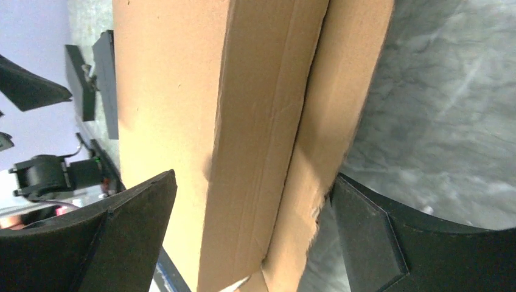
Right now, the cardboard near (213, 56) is 7cm from the gripper tips.
